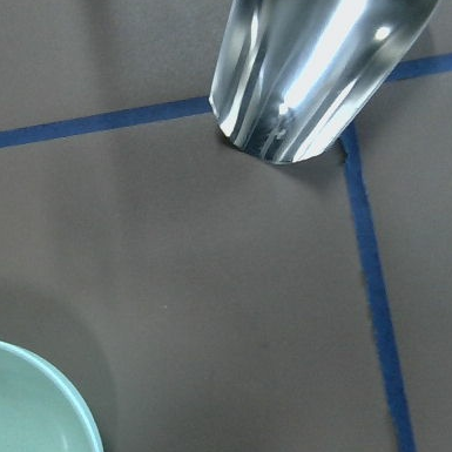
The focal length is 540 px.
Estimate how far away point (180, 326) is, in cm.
30.0
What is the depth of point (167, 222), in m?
0.307
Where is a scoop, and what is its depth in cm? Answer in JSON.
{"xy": [324, 18], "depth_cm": 28.7}
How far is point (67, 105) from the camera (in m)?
0.321
